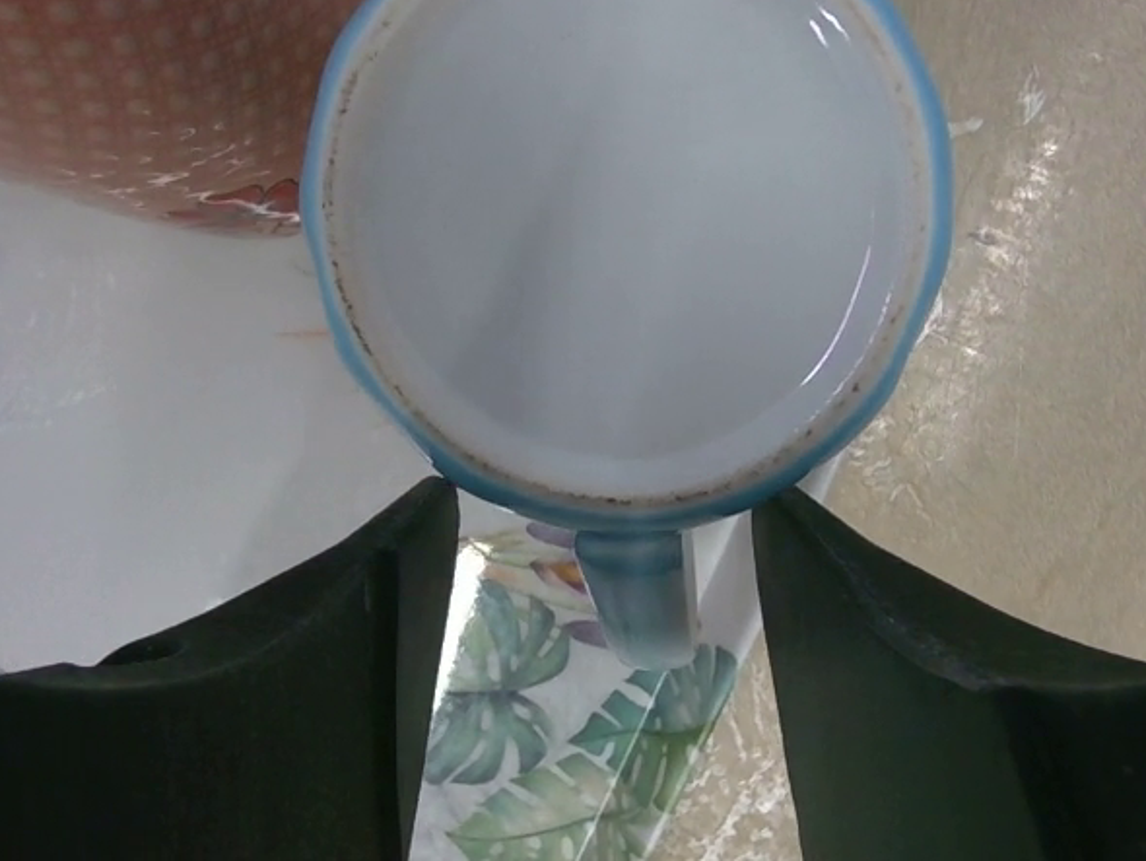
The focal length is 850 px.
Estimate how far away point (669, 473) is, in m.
0.10
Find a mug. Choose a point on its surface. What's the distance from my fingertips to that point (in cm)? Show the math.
Where the fingertips would meet: pixel (604, 494), depth ≈ 15.0 cm
Mug: pixel (630, 175), depth ≈ 9.8 cm
Ahead = object depth - fingertip depth = 9.8 - 15.0 = -5.2 cm
Right of the fingertips ≈ 0.4 cm
Down from the fingertips ≈ -4.2 cm
Total distance = sqrt(ahead^2 + right^2 + down^2) = sqrt((-5.2)^2 + 0.4^2 + (-4.2)^2) = 6.7 cm
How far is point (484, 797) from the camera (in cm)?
21.3
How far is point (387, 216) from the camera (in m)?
0.10
